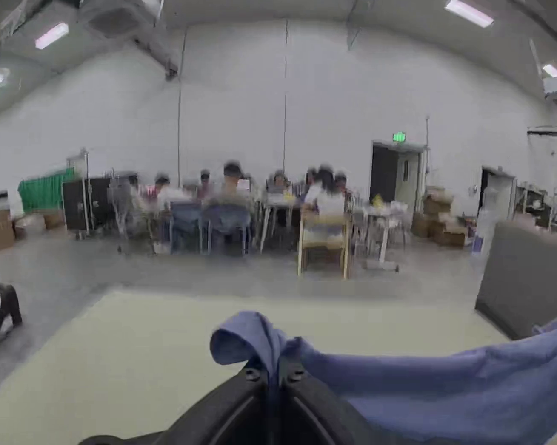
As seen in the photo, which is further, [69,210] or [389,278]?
[69,210]

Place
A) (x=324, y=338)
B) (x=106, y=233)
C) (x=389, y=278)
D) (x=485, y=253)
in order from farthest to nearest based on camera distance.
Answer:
(x=106, y=233), (x=485, y=253), (x=389, y=278), (x=324, y=338)

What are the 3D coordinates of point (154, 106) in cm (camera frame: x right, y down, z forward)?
(-315.6, -313.0, 536.0)

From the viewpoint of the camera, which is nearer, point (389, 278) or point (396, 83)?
point (389, 278)

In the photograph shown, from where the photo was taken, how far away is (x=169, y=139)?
18.127 ft

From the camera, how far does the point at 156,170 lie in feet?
18.611

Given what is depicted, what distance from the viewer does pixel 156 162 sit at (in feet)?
18.479

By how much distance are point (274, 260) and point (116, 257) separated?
2.327 m

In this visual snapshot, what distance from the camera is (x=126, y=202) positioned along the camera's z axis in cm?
287.3

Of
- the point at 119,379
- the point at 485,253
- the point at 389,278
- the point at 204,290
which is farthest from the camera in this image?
the point at 485,253

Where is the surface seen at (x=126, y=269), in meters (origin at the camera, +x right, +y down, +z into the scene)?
(-1.886, 0.534, 2.580)

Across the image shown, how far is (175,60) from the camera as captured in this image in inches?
201.91

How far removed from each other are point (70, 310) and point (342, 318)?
7.572 ft

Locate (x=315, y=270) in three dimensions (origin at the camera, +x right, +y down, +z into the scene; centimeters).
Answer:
(44.9, 56.8, 282.4)

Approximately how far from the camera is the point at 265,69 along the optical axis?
519.8cm

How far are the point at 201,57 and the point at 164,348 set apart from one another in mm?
6648

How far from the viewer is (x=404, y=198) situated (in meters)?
6.321

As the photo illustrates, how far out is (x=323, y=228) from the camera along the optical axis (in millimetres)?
2619

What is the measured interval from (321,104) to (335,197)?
12.446 ft

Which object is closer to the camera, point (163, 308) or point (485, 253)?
point (163, 308)

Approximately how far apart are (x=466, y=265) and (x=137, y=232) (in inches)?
204.11

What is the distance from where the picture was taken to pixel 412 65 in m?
5.018

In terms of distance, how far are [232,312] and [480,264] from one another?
4.426m
